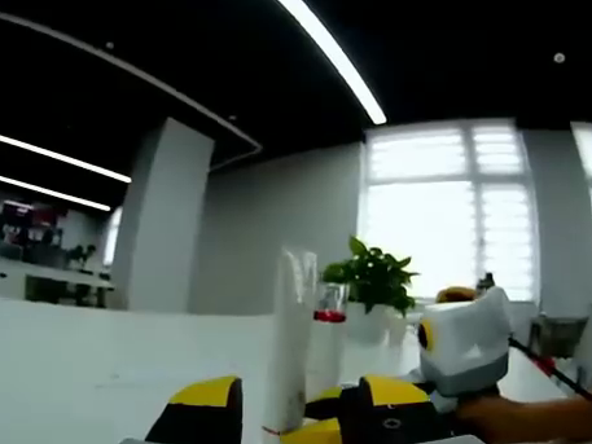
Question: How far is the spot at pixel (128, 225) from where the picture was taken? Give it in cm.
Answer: Estimated at 251.2 cm.

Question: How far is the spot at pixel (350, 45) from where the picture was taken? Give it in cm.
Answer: Estimated at 195.4 cm.

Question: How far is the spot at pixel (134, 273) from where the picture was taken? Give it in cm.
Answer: Estimated at 226.7 cm.

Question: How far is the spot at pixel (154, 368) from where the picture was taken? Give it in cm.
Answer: Estimated at 34.1 cm.

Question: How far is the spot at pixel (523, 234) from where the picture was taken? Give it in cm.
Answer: Estimated at 175.2 cm.

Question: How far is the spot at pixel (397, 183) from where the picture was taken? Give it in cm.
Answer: Estimated at 255.2 cm.

